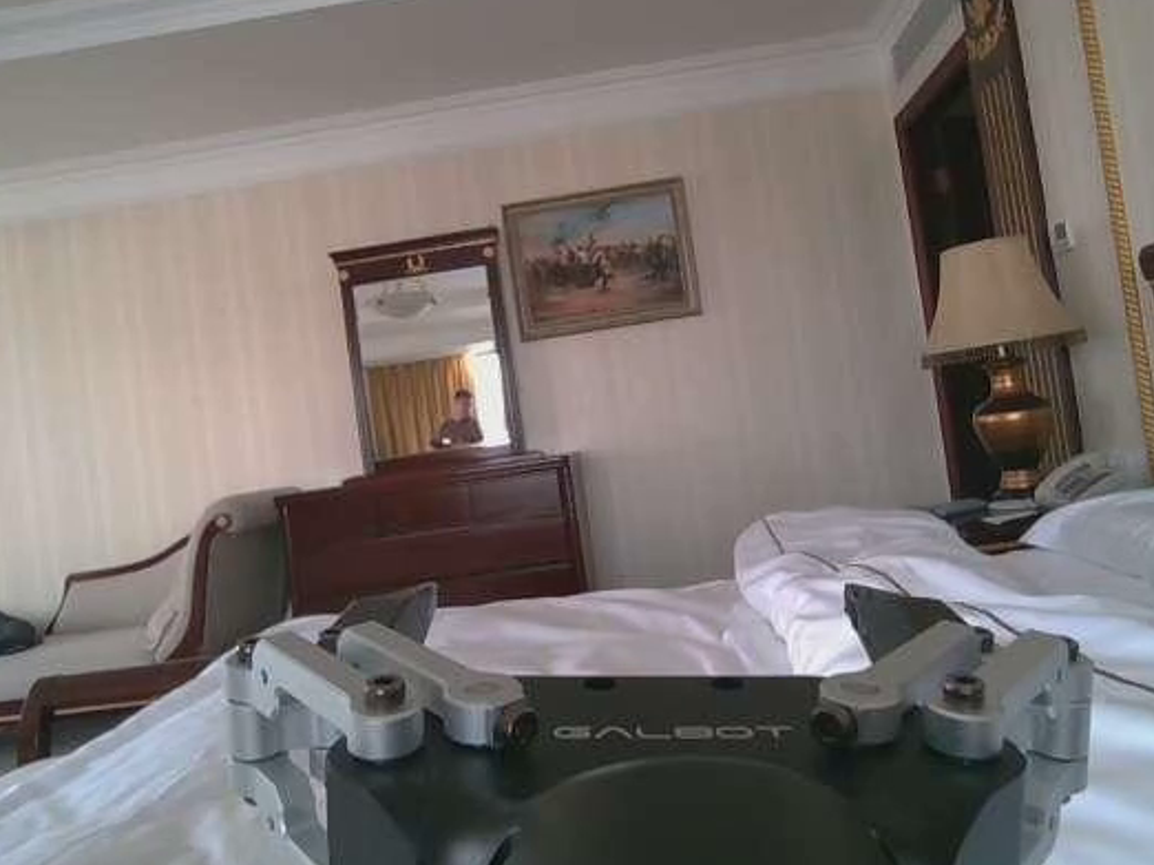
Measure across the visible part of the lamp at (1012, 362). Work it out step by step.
Actual size ≈ 57.3 cm
Opposite edges: (951, 247), (1050, 433)
Size in pixels = √((1050 − 951)² + (433 − 247)²) = 211 px
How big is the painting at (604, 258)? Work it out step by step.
Actual size ≈ 76.7 cm
Opposite edges: (513, 273), (690, 245)
Size in pixels = √((690 − 513)² + (273 − 245)²) = 179 px
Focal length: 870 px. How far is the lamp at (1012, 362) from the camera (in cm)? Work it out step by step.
Depth = focal length × actual size / size in pixels = 870 × 57.3 / 211 = 236.3 cm
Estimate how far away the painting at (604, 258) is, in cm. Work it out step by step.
Depth = focal length × actual size / size in pixels = 870 × 76.7 / 179 = 372.8 cm
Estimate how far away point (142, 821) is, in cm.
87.3
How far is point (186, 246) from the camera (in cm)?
381.8
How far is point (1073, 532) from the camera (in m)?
1.651
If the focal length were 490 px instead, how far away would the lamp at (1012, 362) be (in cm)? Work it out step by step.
Depth = focal length × actual size / size in pixels = 490 × 57.3 / 211 = 133.1 cm
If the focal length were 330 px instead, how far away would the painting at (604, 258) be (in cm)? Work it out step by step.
Depth = focal length × actual size / size in pixels = 330 × 76.7 / 179 = 141.4 cm
